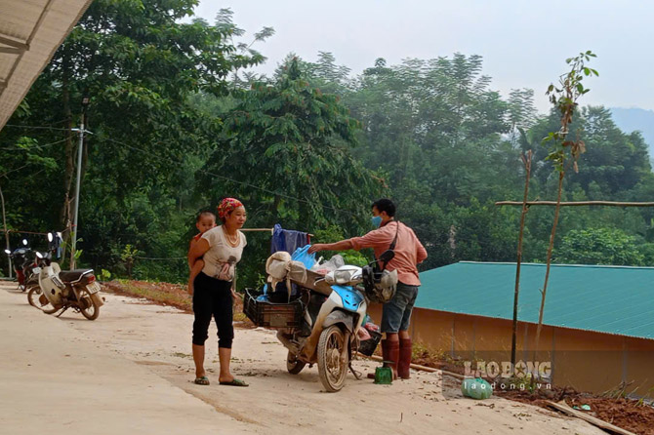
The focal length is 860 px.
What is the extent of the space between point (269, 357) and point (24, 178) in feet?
79.2

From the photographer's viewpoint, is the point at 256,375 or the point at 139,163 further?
the point at 139,163

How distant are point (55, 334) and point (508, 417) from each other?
5.87 m

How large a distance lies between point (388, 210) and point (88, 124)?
2717 cm

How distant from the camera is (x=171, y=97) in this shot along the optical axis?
34.1m

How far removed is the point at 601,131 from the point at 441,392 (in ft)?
201

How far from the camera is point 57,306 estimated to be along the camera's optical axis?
545 inches

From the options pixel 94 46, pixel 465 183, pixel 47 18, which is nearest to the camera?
pixel 47 18

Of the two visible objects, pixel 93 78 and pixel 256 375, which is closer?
pixel 256 375

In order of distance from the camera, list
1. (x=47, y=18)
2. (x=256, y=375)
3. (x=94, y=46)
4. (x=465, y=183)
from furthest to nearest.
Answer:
(x=465, y=183), (x=94, y=46), (x=256, y=375), (x=47, y=18)

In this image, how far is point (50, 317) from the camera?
43.0 ft

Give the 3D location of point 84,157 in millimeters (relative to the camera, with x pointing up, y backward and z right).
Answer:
(2305, -32963, -9316)

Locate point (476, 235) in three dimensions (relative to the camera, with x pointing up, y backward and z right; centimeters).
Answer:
(-107, -5163, 892)

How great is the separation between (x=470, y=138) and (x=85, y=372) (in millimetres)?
62188

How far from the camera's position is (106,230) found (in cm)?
4183

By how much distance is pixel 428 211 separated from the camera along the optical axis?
171 ft

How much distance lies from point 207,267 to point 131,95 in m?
24.5

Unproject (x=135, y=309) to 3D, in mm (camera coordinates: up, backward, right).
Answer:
(-1783, -16650, -3708)

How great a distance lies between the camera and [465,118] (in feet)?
225

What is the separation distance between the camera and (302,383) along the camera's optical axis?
7663 mm

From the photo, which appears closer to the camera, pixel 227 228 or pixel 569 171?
pixel 227 228

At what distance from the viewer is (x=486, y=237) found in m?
51.4

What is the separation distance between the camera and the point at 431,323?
24540 mm
